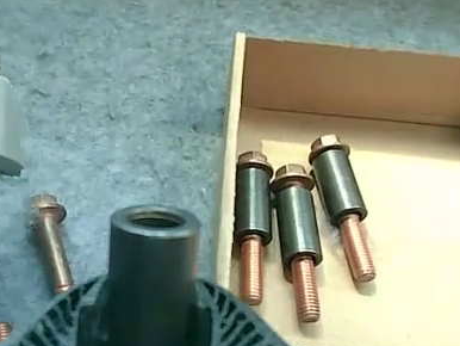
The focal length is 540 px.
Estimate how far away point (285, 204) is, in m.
0.25
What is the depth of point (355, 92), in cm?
28.7
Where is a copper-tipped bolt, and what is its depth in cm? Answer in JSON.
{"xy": [328, 158], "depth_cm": 26.3}
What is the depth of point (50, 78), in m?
0.31
